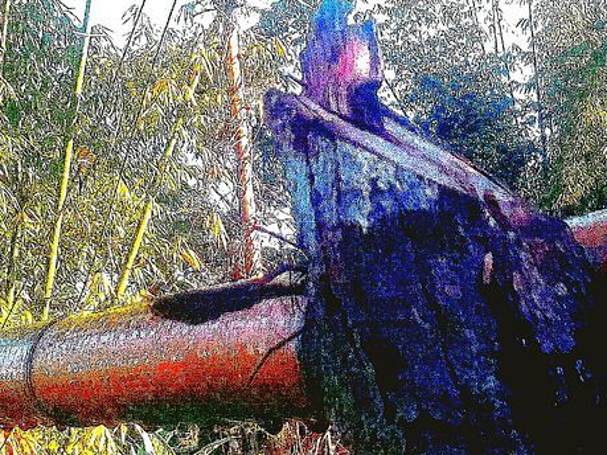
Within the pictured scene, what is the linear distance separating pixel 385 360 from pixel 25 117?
575cm

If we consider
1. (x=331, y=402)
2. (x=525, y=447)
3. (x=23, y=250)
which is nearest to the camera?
(x=525, y=447)

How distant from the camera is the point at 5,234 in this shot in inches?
209

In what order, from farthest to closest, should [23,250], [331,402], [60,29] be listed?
[60,29] → [23,250] → [331,402]

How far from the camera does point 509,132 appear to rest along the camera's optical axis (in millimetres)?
9172

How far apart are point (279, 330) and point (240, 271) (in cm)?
471

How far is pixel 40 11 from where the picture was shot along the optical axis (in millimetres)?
6394

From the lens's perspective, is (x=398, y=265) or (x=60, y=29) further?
(x=60, y=29)

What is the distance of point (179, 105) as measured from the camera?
5.71 meters

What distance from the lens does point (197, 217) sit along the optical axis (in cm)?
742

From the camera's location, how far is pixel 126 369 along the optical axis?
676 millimetres

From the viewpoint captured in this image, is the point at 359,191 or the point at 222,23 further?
the point at 222,23

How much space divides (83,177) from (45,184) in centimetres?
22

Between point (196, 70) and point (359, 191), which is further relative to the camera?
point (196, 70)

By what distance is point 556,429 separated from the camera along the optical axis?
16.8 inches

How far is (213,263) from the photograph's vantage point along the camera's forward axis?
7.40m

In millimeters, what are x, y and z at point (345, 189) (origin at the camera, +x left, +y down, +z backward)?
(-21, -18, -501)

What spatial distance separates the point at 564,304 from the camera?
17.2 inches

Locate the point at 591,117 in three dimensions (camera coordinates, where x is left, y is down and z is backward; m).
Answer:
(-2.41, -0.92, -8.55)

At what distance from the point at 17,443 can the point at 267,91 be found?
12.9 feet

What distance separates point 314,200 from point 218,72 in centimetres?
565

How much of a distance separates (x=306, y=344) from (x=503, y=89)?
9.23 meters

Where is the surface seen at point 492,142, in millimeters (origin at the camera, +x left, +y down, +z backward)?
(-1657, -744, -8999)
